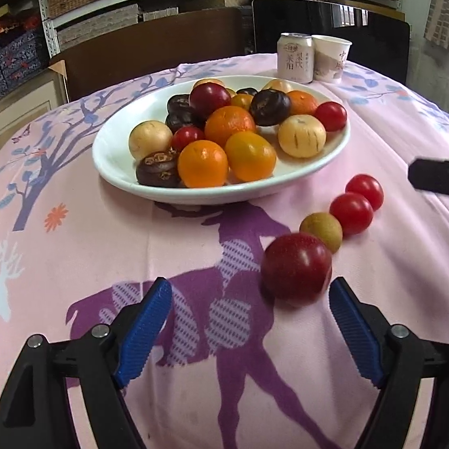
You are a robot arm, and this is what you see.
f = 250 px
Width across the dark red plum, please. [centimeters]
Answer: 3.7 cm
